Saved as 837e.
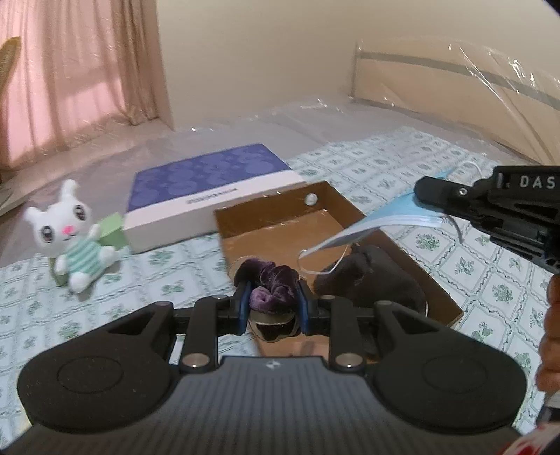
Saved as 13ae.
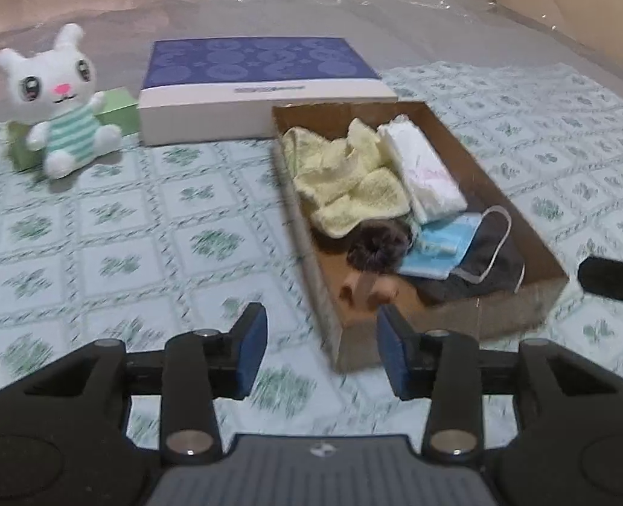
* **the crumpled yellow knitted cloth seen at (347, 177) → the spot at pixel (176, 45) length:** 457 mm.
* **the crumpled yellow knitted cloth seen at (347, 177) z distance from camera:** 451 mm.
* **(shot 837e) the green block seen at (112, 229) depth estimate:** 444 mm.
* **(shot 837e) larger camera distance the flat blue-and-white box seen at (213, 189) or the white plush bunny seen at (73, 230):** The flat blue-and-white box.
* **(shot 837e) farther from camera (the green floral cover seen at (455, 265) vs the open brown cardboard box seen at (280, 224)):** The open brown cardboard box.
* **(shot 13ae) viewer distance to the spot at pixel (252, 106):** 564 mm.
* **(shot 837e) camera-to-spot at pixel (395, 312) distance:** 86 mm.
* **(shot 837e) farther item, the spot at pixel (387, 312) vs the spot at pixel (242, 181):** The spot at pixel (242, 181).
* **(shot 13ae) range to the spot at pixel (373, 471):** 58 mm.
